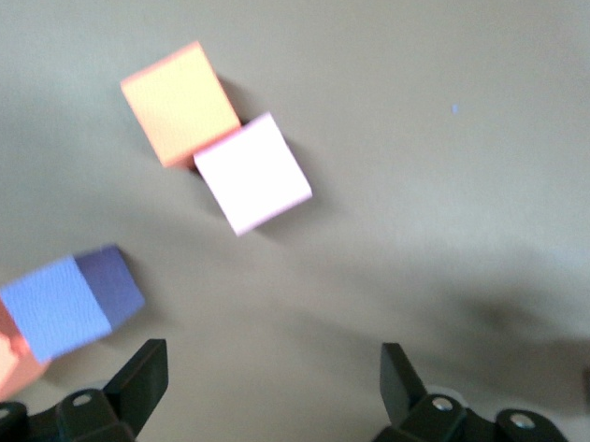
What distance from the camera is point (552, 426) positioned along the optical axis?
0.094 meters

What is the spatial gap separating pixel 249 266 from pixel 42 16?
10.27 inches

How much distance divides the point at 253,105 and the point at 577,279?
0.328 metres

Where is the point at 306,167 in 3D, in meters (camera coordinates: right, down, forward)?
(0.010, -0.045, 0.308)

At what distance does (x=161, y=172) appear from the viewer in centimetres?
30.5

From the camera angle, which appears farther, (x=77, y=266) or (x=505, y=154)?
(x=505, y=154)

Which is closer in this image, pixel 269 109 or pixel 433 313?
pixel 269 109

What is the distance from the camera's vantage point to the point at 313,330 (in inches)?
12.68

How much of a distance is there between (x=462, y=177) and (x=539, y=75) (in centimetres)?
10.7

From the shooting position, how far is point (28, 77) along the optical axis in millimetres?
295

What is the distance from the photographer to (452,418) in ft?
0.321

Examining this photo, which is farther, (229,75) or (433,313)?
(433,313)

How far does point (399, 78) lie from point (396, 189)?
0.304 ft

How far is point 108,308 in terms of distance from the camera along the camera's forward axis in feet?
0.862

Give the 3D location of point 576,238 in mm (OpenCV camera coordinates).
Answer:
(253, 16, 320)

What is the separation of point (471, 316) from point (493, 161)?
0.458 ft

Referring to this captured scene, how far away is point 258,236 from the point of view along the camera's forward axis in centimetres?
31.3

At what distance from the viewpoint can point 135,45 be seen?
11.59 inches

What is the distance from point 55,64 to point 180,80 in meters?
0.137

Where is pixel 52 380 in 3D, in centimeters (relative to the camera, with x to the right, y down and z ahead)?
(-21.6, 14.3, 32.0)

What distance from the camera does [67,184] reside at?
11.97 inches
